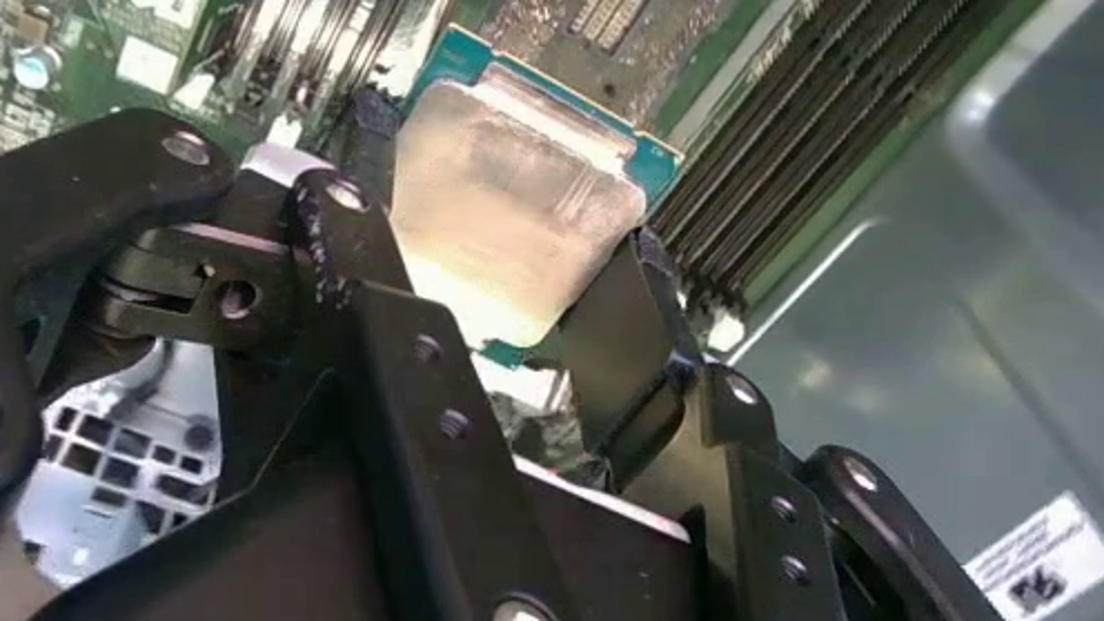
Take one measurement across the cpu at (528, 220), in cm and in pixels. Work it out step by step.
Physical span ≈ 4.1 cm
Endpoints: (395, 143), (601, 262)
Span in pixels = √((601 - 395)² + (262 - 143)²) = 238 px
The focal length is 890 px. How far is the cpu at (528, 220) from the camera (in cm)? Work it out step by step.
Distance = focal length × physical span / span in pixels = 890 × 4.1 / 238 = 15.3 cm
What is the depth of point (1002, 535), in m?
0.17
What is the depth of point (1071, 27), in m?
0.21
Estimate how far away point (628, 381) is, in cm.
13.1
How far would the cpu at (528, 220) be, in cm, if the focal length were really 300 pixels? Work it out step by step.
Distance = focal length × physical span / span in pixels = 300 × 4.1 / 238 = 5.2 cm
